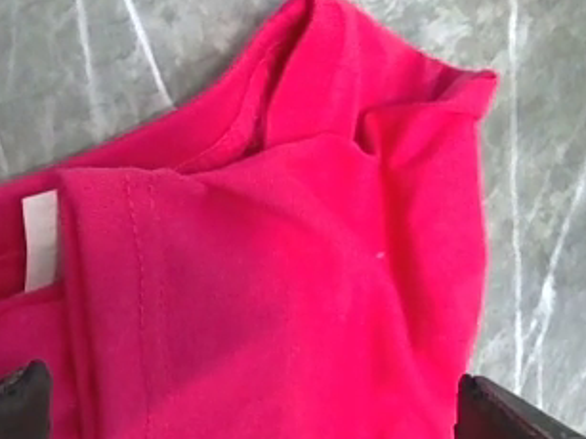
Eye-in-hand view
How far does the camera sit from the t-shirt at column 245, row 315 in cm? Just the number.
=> 19.6
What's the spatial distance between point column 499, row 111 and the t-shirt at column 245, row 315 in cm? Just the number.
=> 17.1
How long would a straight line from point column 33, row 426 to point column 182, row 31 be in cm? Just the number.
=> 11.6
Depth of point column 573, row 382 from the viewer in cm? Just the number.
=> 37.1
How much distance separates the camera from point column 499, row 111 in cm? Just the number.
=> 31.8
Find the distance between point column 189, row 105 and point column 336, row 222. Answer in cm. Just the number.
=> 5.5
